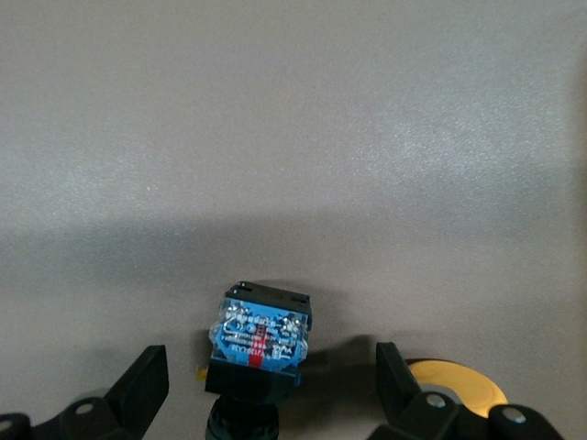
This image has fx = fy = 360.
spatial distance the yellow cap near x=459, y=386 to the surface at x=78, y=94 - 8 in
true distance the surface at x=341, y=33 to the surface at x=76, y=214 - 6 in
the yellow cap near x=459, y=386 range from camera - 5 in
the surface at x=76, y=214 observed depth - 6 in
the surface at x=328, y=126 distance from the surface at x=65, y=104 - 5 in
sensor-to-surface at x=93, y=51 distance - 6 in
